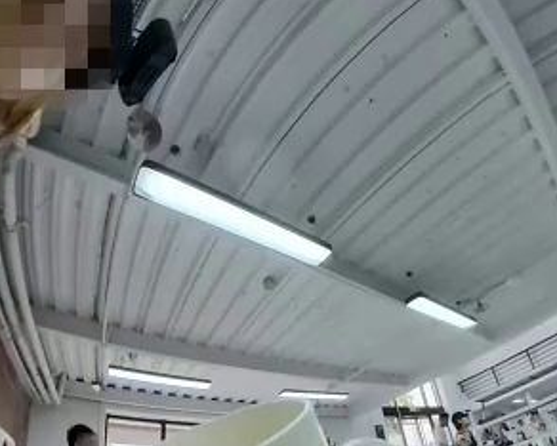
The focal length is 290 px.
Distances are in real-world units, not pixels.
The spot at pixel 195,159 and the spot at pixel 172,296 are 4.8 ft apart.
Looking through the camera, the spot at pixel 283,193 is about 7.2 ft away.
A straight line from the spot at pixel 283,193 to the spot at pixel 420,248 would be 4.3 ft long.
Behind the spot at pixel 319,81, at a greater camera distance, sits the spot at pixel 159,359, by 6.3 ft.
The additional distance from the camera to the spot at pixel 172,296, beyond the spot at pixel 195,159, is 2.8 ft.
